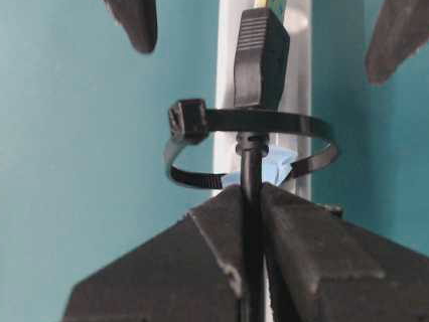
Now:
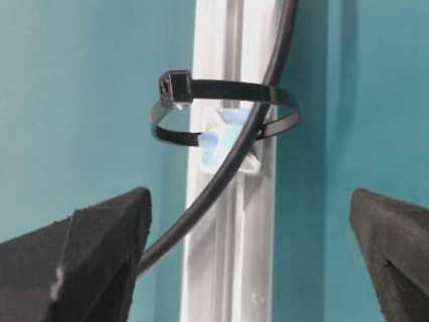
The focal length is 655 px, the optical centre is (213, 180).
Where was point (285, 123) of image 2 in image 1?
[321, 159]
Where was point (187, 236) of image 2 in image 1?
hidden
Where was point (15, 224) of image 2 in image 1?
[24, 279]
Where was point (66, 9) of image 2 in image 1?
[80, 44]
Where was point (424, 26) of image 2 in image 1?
out of view
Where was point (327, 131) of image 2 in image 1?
[368, 168]
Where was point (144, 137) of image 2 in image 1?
[164, 180]
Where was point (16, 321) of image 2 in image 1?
on the gripper
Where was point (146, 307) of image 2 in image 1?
out of view
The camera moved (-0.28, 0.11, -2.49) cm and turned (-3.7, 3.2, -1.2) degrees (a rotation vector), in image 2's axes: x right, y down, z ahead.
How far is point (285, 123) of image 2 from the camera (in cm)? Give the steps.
Same point in image 1: (321, 159)
Lens distortion: small
With the camera's turn undone = (321, 159) rotated by (3.7, -3.2, 1.2) degrees = (285, 119)
Parallax in y = 119 − 123 = -4 px, too small to triangulate
Estimated depth ≈ 20.0 cm
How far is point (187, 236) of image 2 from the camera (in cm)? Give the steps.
Same point in image 1: hidden, so can't triangulate
Estimated depth ≈ 21.9 cm
